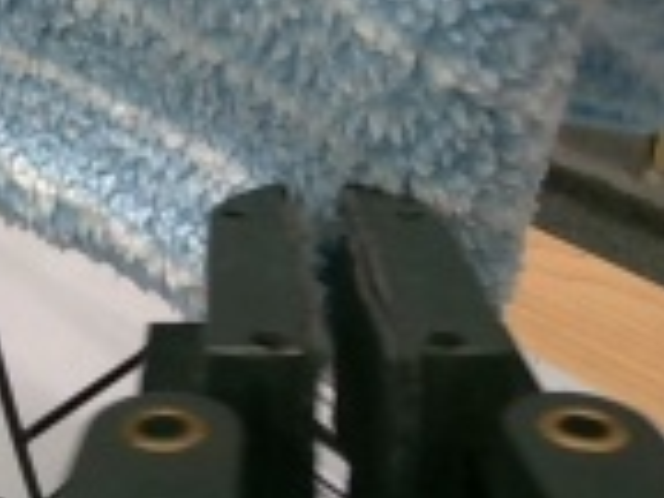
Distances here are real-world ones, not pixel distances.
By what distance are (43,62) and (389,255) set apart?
8.0cm

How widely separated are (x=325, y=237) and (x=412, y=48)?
0.092 ft

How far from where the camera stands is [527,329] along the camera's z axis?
1.513ft

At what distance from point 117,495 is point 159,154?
8.6cm

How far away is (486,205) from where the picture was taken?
11.6 cm

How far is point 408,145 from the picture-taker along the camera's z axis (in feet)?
0.377

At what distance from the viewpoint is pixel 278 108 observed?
0.124 meters

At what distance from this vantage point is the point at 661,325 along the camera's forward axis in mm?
466

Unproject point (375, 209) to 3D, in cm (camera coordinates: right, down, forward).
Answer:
(0.4, -0.4, 10.9)

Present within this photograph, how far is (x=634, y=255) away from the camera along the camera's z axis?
1.459m

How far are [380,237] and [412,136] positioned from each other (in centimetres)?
2.0

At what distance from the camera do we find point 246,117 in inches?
5.08

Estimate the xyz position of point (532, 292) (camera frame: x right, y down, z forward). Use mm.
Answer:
(92, 20, 480)

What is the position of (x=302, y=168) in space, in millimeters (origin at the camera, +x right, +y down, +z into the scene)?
(-4, -10, 127)

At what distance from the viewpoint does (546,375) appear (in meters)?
0.424

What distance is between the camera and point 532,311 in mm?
471

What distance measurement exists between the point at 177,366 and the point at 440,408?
0.081 feet
